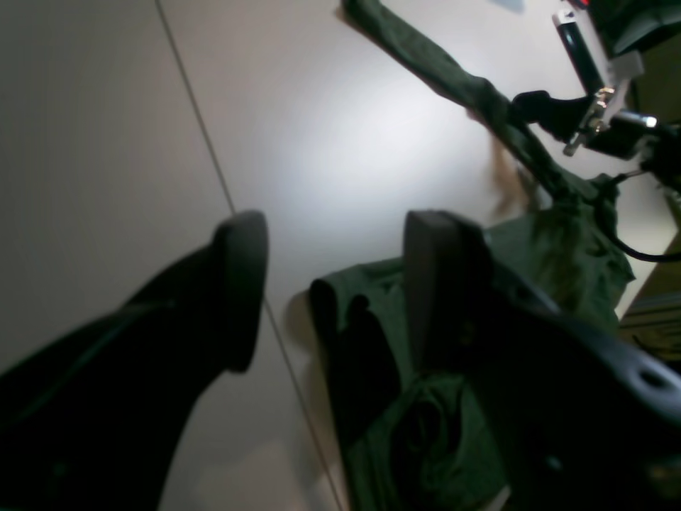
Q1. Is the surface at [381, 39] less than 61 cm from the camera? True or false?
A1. True.

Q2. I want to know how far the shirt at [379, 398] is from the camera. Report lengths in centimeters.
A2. About 25.6 cm.

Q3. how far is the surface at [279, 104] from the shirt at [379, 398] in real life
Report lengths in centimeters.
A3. About 21.9 cm.

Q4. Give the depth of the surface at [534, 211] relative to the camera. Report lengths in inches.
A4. About 19.7 in.

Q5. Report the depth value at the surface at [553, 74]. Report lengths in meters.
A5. About 0.717 m.

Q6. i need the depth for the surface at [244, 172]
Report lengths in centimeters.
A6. About 24.9 cm.

